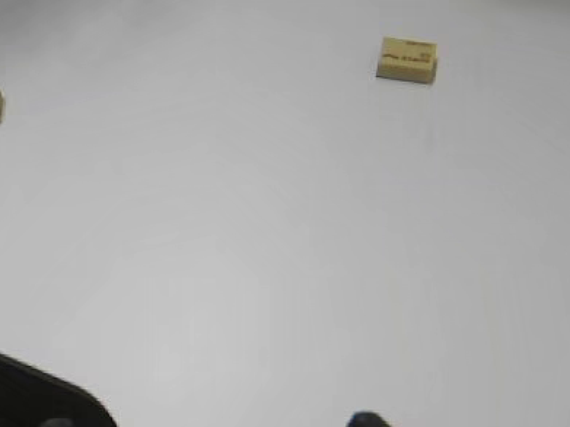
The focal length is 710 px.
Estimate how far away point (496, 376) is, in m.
0.341
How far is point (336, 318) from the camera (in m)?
0.360
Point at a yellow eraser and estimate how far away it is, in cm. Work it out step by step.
Location: (408, 60)
Opposite edges: (380, 56), (436, 64)
Size in pixels = √((436 − 380)² + (64 − 56)²) = 57 px
Real size ≈ 3.2 cm
Distance from the camera = focal length × real size ÷ size in pixels = 710 × 3.2 ÷ 57 = 39.9 cm
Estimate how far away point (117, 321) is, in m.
0.369
